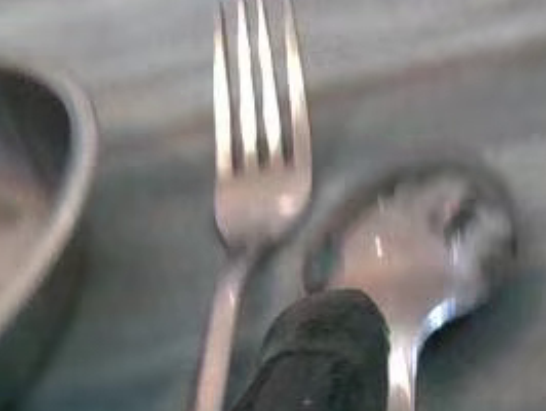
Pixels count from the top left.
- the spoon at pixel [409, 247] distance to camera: 16 cm
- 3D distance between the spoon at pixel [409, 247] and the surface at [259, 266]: 3 cm
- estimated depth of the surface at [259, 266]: 17 cm
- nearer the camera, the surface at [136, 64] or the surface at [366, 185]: the surface at [366, 185]
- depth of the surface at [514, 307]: 14 cm
